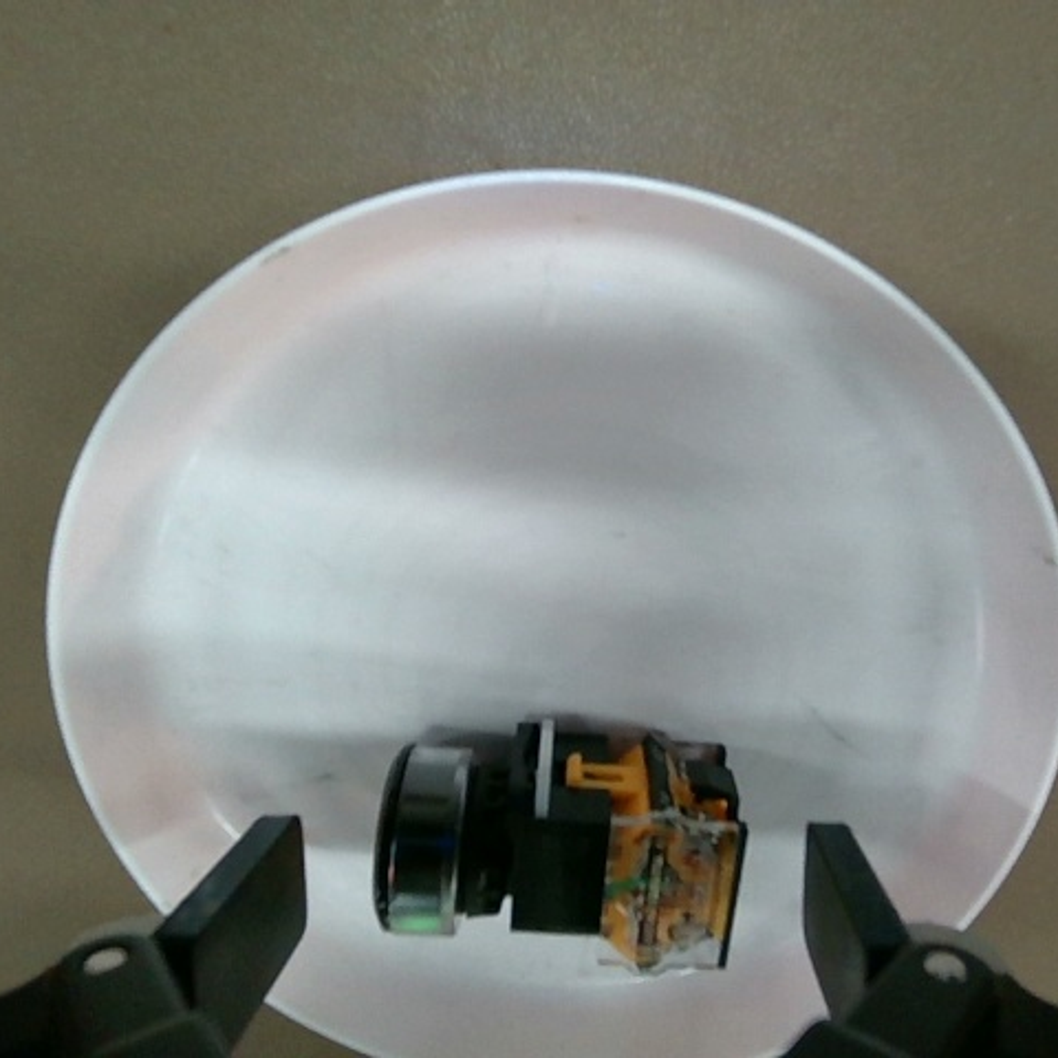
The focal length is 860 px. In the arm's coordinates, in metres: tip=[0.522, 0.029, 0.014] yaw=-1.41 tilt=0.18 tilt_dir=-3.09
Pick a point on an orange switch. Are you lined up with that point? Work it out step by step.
Orange switch: at (558, 851)
Going straight down, the gripper lands at: (561, 843)
Offset right in the image ≈ 0.001 m
Offset up in the image ≈ 0.007 m
Image right, in the arm's axes = (cos(yaw), sin(yaw)) = (cos(-1.41), sin(-1.41)) = (0.160, -0.987)
Image up, in the arm's axes = (-sin(yaw), cos(yaw)) = (0.987, 0.160)
Move = offset right × image right + offset up × image up = 0.001 × (0.160, -0.987) + 0.007 × (0.987, 0.160) = (0.007, 0.000) m
Goal = tip + move = (0.522, 0.029) + (0.007, 0.000) = (0.529, 0.029) m
Length of the move = √(0.007² + 0.000²) = 0.007 m
Lined up (within 0.02 m)? 0.007 < 0.02, so yes
